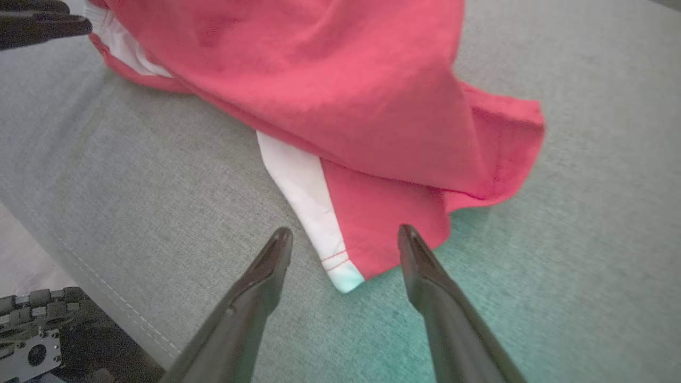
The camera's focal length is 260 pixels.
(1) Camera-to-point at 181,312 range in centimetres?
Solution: Roughly 14.4 cm
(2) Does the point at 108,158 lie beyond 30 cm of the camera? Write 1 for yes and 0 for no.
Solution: 0
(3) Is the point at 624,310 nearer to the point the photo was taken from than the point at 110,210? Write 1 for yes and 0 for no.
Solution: 1
